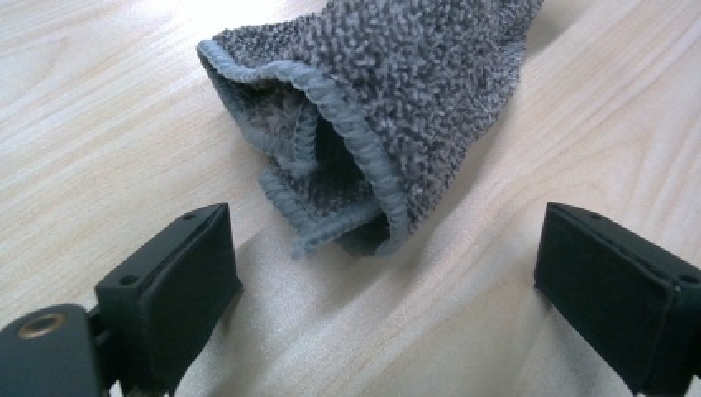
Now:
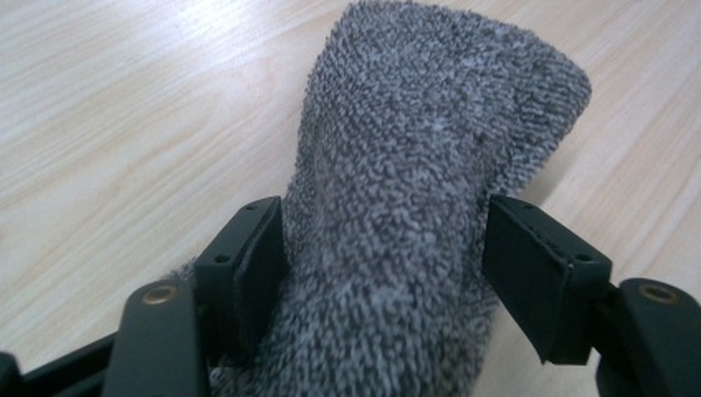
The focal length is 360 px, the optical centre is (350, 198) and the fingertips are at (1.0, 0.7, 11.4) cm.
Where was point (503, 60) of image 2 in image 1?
out of view
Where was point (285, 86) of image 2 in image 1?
out of view
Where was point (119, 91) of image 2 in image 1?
out of view
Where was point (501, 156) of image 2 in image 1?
out of view
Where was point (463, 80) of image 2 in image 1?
out of view
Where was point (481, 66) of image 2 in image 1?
out of view
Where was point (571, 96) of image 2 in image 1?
out of view
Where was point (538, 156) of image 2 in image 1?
out of view
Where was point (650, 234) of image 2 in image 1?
[653, 62]
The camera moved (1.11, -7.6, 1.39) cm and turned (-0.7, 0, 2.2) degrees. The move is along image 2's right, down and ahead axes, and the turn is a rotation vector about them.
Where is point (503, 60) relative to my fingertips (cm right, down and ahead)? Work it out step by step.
Match in image 1: out of view, so can't triangulate
Estimated depth: about 11.0 cm
Right of the camera = (x - centre x) * depth / focal length = (503 - 350) * 11.0 / 360 = 4.7 cm
Down from the camera = (y - centre y) * depth / focal length = (60 - 198) * 11.0 / 360 = -4.2 cm
Offset = (right, down, depth) - fingertips = (4.7, -4.2, 11.0) - (1.0, 0.7, 11.4) = (3.7, -4.9, -0.4) cm
Between the fingers? no
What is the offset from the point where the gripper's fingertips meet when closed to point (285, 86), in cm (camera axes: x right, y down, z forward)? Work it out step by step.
Match in image 1: out of view, so can't triangulate
Estimated depth: about 16.6 cm
Right of the camera = (x - centre x) * depth / focal length = (285 - 350) * 16.6 / 360 = -3.0 cm
Down from the camera = (y - centre y) * depth / focal length = (86 - 198) * 16.6 / 360 = -5.2 cm
Offset = (right, down, depth) - fingertips = (-3.0, -5.2, 16.6) - (1.0, 0.7, 11.4) = (-4.0, -5.9, 5.2) cm
Between the fingers? no
